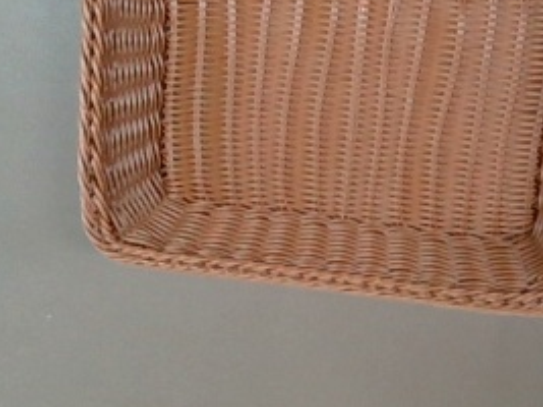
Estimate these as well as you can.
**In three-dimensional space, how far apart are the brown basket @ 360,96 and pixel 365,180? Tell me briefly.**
Pixel 365,180 lies at a distance from the brown basket @ 360,96 of about 60 millimeters.

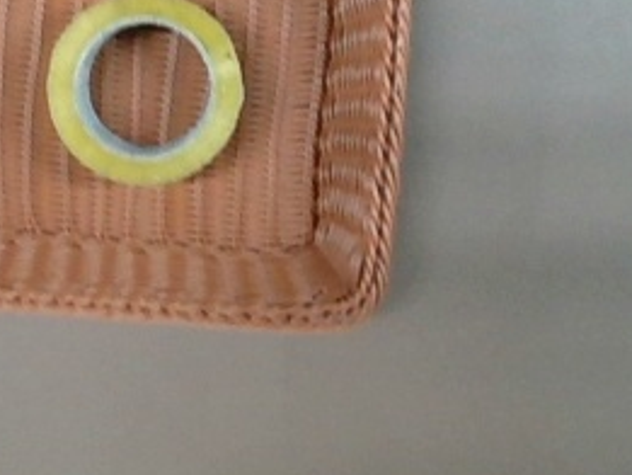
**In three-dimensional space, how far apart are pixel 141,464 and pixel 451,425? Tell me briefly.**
Pixel 451,425 lies at a distance from pixel 141,464 of about 208 millimeters.

